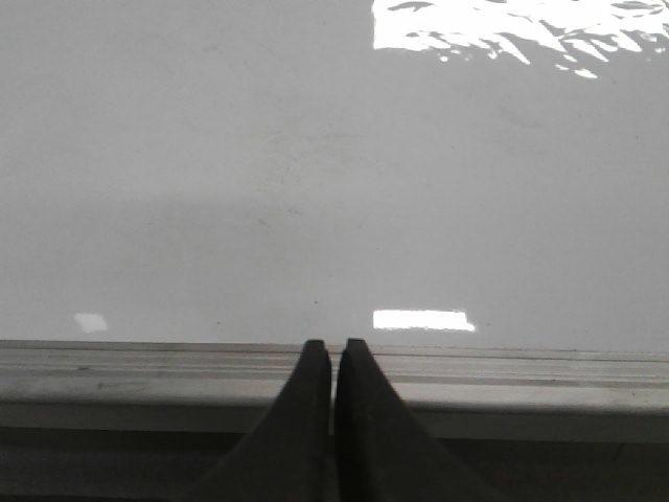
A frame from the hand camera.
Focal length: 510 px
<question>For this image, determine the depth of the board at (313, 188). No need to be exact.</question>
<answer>186 millimeters.</answer>
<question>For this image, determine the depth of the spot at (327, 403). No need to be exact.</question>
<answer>89 millimeters.</answer>
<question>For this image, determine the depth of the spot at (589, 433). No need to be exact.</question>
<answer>178 millimeters.</answer>
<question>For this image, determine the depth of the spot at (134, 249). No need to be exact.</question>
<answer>183 millimeters.</answer>
